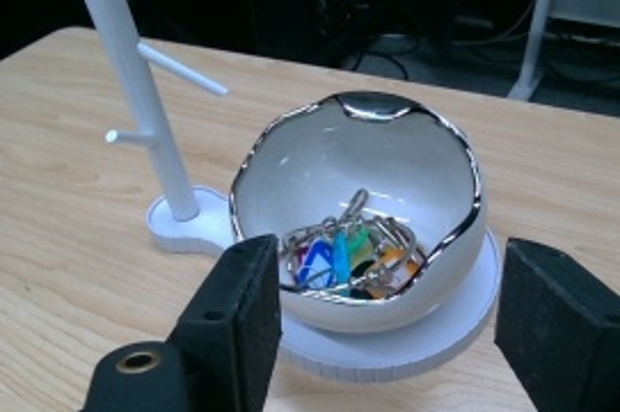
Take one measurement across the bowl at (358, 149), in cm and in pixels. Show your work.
True size ≈ 13.3 cm
Opposite edges: (299, 109), (431, 310)
Size in the image = sqrt((431 - 299)^2 + (310 - 109)^2) = 240 px
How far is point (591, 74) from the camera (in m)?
1.690
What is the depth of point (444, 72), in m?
1.778
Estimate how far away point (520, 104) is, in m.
0.458
